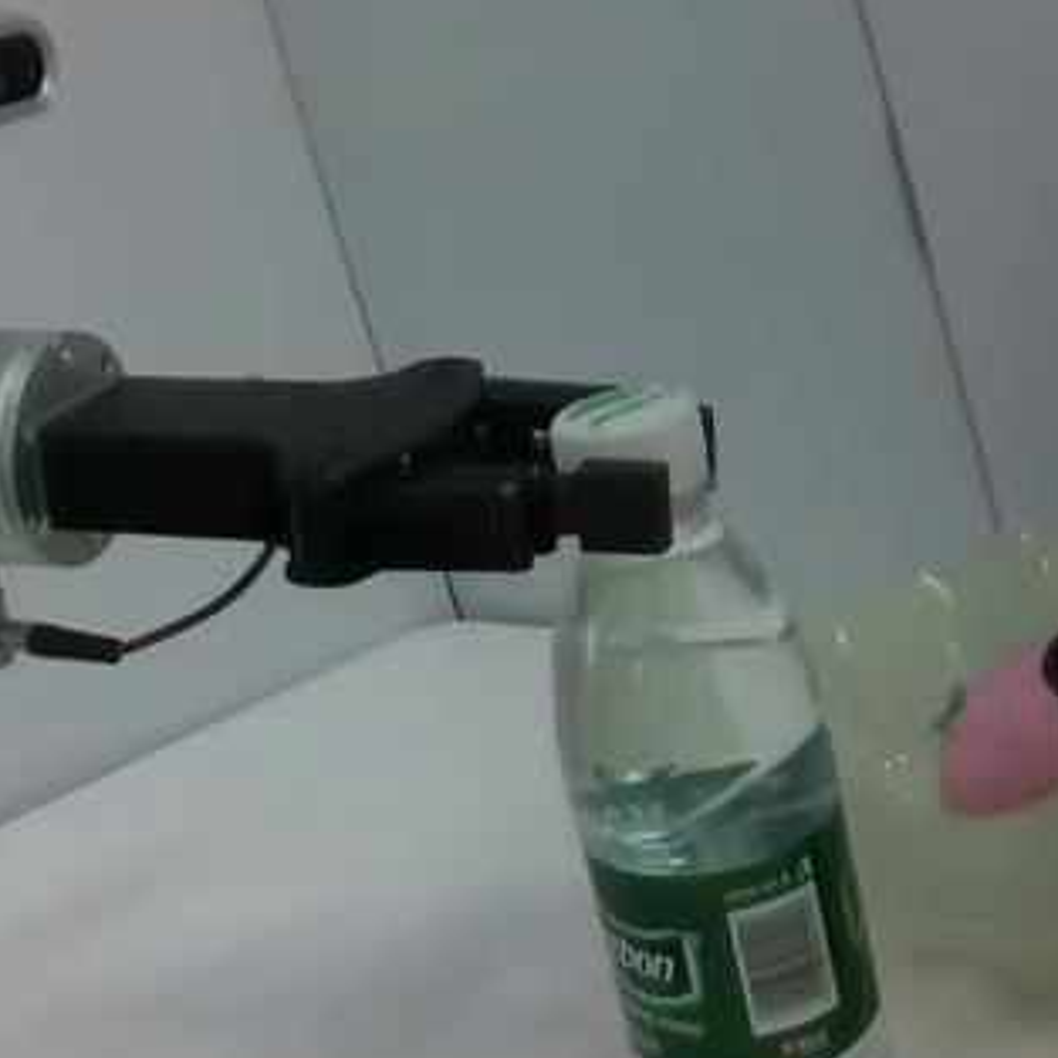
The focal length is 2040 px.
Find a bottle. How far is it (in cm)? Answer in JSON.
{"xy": [691, 731], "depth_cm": 44.8}
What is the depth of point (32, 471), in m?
0.483
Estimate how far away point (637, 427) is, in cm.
44.5
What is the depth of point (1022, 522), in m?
0.718
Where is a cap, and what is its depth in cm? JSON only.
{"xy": [640, 420], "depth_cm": 44.7}
